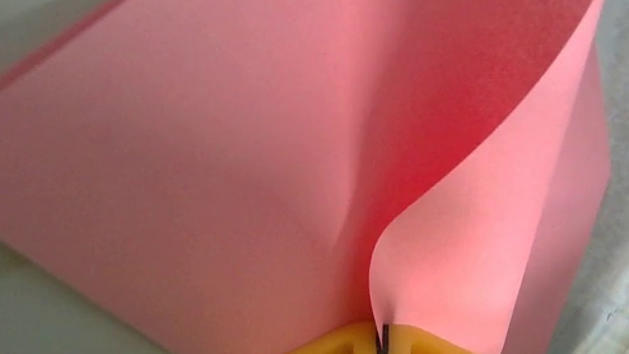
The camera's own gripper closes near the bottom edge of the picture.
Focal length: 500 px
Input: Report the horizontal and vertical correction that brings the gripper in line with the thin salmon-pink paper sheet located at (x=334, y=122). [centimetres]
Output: left by 0.7 centimetres and up by 4.7 centimetres
